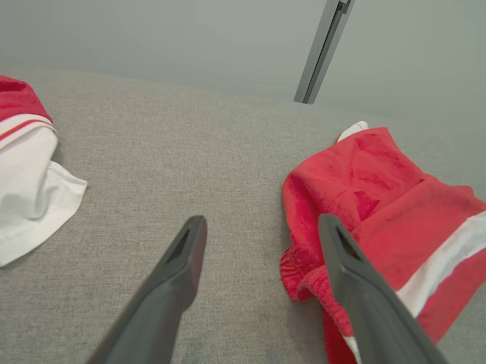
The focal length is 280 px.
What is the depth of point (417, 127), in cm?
51.5
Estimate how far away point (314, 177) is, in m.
0.23
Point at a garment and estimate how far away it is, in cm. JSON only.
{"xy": [434, 238], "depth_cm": 19.6}
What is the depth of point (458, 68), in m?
0.80
